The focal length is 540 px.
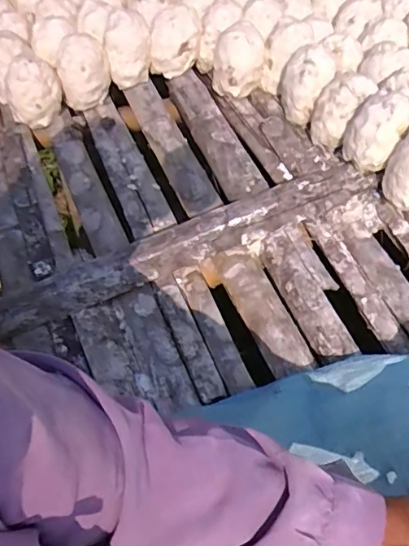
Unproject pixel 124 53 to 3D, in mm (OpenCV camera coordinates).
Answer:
(-126, -346, 863)

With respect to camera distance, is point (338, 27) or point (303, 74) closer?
point (303, 74)

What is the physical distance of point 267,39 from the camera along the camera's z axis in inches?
34.75

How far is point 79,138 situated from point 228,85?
25.2 cm

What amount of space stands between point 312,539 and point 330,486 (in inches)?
1.41

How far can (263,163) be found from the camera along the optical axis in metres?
0.827

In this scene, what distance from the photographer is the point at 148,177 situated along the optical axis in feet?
2.589

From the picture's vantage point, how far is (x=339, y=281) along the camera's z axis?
2.271 feet

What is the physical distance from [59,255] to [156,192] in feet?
0.551

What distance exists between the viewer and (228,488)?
0.346 meters

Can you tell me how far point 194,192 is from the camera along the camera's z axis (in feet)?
2.528

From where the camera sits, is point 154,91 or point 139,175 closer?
point 139,175

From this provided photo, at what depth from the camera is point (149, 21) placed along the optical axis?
879 millimetres

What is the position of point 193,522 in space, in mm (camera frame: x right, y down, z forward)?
(-7, 156, 333)

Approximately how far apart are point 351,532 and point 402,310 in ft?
1.164

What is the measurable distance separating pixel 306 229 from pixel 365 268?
94 mm

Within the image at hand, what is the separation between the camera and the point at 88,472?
276mm

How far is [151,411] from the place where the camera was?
1.145 feet

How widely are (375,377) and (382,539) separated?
0.795ft

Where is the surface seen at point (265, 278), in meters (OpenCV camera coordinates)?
(0.078, 0.008, 0.688)
